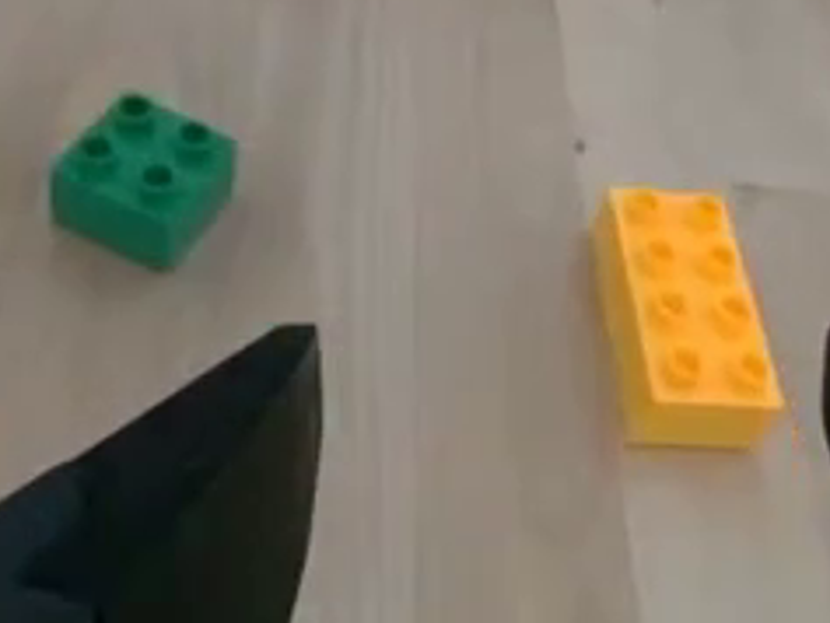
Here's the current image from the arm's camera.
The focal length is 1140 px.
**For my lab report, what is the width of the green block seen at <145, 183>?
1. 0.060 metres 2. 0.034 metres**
2

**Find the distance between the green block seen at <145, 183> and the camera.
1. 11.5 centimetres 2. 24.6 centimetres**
2

